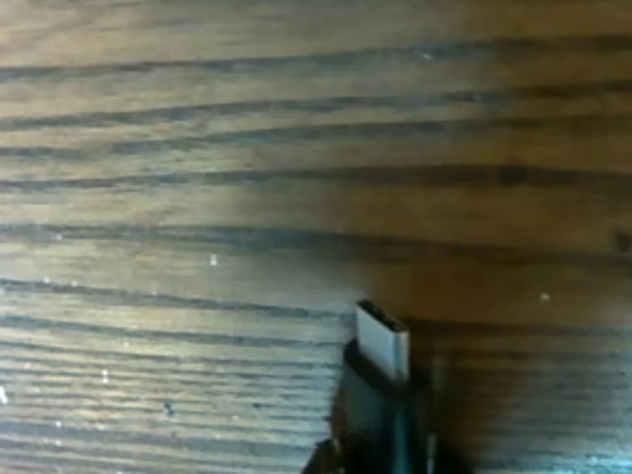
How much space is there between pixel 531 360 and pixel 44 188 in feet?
0.214

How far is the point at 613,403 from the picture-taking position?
8.2 centimetres

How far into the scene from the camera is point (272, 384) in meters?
0.098

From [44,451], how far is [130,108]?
0.064 meters

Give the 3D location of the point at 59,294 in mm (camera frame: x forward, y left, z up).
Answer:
(102, 35, -8)

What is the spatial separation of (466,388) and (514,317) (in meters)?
0.013

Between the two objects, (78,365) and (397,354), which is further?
(78,365)

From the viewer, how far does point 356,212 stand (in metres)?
0.082

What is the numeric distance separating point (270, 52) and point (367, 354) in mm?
38

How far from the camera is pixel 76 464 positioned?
118 mm

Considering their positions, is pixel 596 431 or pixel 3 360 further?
pixel 3 360

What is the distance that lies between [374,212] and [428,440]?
3.2cm

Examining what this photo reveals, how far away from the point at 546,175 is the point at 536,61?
0.012m

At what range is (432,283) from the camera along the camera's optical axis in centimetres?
8.3

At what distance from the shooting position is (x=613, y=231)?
0.073 metres

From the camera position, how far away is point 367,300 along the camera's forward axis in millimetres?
87

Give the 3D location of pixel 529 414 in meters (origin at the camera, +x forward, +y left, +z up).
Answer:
(0.087, -0.027, -0.023)

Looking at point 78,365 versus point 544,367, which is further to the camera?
point 78,365

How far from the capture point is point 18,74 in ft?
0.289

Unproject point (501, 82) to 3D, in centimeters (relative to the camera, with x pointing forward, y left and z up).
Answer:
(7.0, -1.9, 1.6)

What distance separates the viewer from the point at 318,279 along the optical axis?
0.088 m
